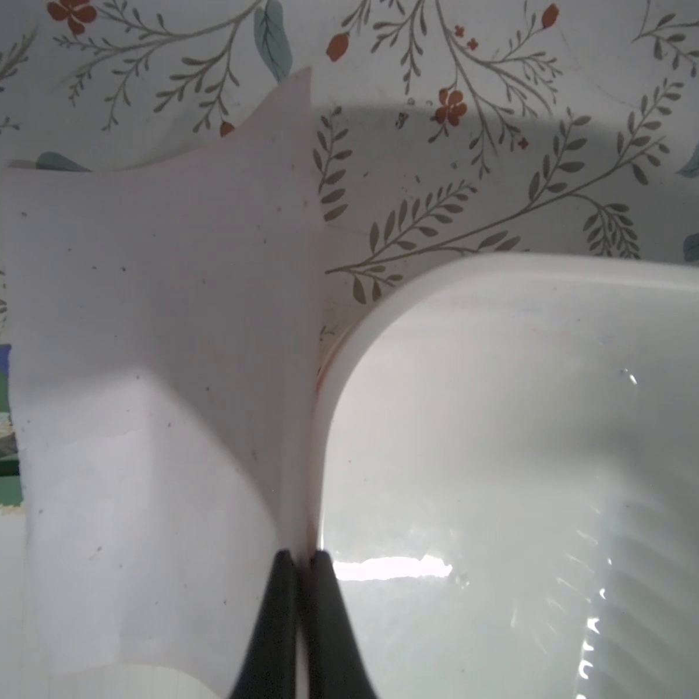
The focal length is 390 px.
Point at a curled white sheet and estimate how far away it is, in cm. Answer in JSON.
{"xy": [162, 263], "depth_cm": 14.4}
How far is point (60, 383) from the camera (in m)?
0.143
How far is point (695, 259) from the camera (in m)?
0.170
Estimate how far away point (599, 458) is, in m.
0.154
